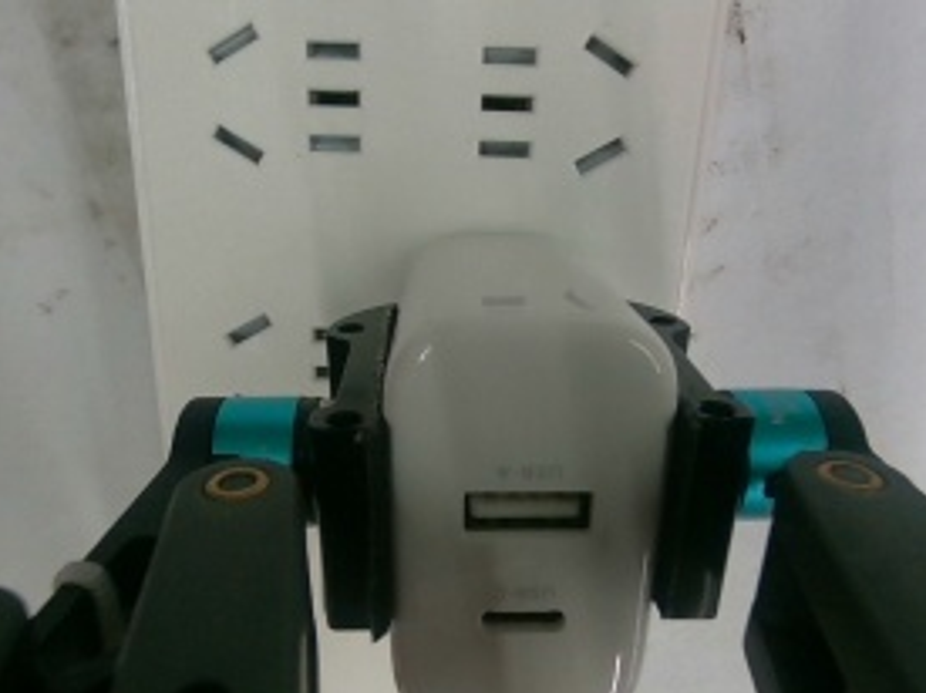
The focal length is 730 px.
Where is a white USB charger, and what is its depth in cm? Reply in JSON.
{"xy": [520, 489], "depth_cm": 8.6}
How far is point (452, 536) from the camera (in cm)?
8.8
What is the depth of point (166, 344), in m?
0.119
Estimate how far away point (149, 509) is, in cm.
8.2
